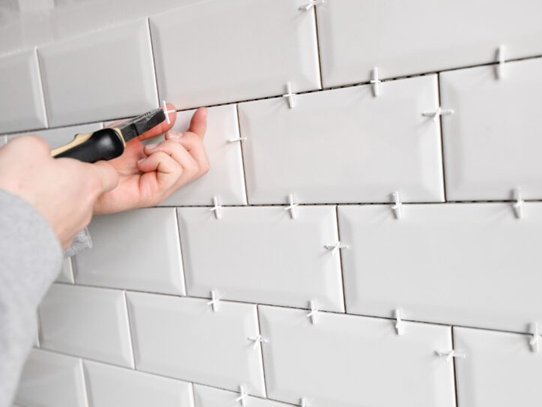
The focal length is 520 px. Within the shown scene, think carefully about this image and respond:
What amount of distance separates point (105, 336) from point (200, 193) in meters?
0.33

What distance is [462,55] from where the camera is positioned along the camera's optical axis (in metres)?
0.52

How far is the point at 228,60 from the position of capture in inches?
26.3

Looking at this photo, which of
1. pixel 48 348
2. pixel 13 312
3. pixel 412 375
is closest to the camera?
pixel 13 312

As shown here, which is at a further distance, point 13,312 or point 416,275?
point 416,275

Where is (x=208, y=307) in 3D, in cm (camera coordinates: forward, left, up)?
(74, 9, -15)

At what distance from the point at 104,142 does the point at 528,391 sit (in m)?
0.53

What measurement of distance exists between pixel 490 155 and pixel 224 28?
36 centimetres

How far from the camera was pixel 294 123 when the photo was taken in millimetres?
635

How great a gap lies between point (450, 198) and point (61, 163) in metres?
0.40

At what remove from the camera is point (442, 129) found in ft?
1.79

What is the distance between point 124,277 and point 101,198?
180 millimetres

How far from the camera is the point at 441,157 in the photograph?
0.55 metres

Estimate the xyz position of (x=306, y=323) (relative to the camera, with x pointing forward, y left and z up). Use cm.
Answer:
(66, -5, -15)

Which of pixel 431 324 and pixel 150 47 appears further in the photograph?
pixel 150 47

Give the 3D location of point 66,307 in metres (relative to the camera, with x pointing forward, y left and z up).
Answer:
(0.91, 0.36, -0.18)

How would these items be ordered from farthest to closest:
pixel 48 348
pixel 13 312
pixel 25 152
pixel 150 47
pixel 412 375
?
pixel 48 348, pixel 150 47, pixel 412 375, pixel 25 152, pixel 13 312

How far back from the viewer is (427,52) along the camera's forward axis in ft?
1.77

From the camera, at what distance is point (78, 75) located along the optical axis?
0.80 metres

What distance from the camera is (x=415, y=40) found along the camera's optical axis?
1.79 feet

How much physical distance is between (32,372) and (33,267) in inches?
26.4

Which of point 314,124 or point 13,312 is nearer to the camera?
point 13,312

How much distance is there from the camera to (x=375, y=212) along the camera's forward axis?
0.60 metres
